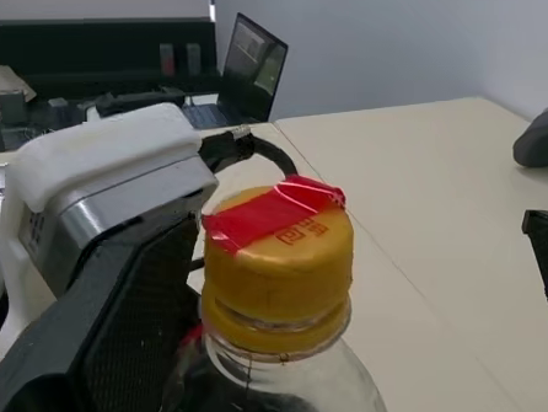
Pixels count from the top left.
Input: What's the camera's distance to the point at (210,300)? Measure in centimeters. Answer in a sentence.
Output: The distance between the lens and the point at (210,300) is 9.5 cm.
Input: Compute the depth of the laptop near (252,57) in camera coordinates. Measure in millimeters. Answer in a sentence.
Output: The laptop near (252,57) appears at a camera distance of 901 mm.
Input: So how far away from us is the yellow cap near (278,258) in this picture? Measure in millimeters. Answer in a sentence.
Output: The camera sees the yellow cap near (278,258) at a depth of 84 mm.
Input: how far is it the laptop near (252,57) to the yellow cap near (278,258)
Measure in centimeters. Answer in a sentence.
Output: A string stretched from the laptop near (252,57) to the yellow cap near (278,258) would measure 86.7 cm.
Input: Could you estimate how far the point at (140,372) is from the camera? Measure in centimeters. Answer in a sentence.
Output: The camera sees the point at (140,372) at a depth of 7.5 cm.
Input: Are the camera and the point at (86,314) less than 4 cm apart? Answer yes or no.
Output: no
